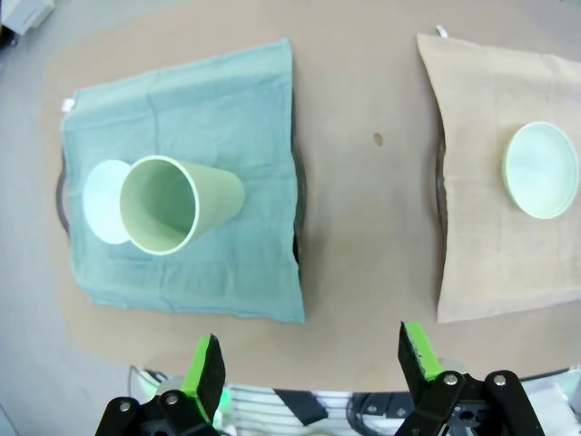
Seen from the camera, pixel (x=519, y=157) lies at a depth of 13.0 inches.
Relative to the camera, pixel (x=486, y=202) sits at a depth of 13.9 inches.
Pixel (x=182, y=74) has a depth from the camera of 15.4 inches.
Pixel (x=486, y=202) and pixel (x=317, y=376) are 13.2 inches apart.
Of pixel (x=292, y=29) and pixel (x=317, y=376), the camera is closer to pixel (x=292, y=29).
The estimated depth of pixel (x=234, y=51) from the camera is 15.4 inches.
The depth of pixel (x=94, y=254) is 17.0 inches.
